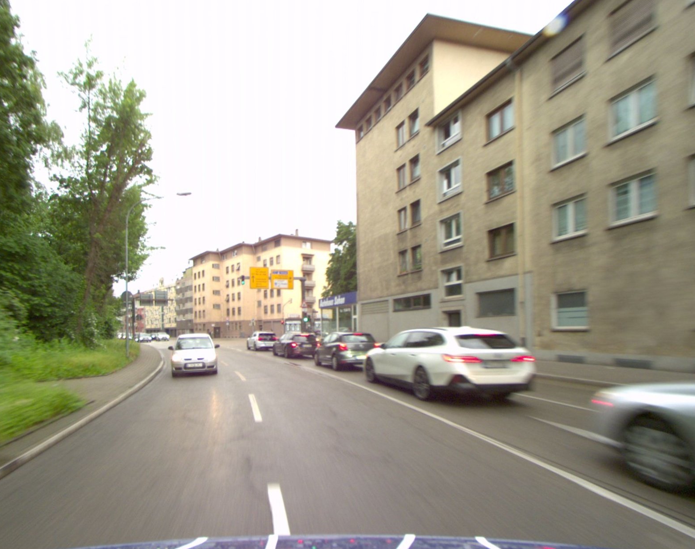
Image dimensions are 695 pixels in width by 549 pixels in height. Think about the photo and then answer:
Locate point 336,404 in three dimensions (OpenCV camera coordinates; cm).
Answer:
(-28, 277, 847)

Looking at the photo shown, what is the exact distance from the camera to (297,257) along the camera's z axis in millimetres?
72315

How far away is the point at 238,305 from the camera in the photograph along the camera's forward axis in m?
76.3

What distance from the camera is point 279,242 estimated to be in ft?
235

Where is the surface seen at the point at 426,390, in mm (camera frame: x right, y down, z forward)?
(1500, 2311, 8185)

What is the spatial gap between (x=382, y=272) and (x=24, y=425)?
26.0 meters

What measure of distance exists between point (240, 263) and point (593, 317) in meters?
67.6

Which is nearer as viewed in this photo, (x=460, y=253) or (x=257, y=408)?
(x=257, y=408)

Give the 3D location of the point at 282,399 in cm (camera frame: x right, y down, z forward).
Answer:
(-155, 292, 912)

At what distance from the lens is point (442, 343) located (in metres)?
8.26

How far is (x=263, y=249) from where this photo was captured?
75626mm

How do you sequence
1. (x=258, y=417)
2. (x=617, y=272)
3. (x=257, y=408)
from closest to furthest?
(x=258, y=417)
(x=257, y=408)
(x=617, y=272)

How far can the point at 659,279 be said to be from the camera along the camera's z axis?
14.3m

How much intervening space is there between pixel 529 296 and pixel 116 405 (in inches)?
657

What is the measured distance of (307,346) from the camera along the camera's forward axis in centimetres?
2077

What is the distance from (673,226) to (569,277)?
3.55 meters

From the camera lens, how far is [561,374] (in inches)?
564

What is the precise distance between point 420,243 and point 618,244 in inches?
452

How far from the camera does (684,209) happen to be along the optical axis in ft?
45.9

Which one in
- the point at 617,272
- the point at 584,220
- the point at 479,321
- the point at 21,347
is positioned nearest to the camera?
the point at 21,347

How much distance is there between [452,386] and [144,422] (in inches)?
228

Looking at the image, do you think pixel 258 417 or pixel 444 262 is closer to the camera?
pixel 258 417

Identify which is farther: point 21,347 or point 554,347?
point 554,347
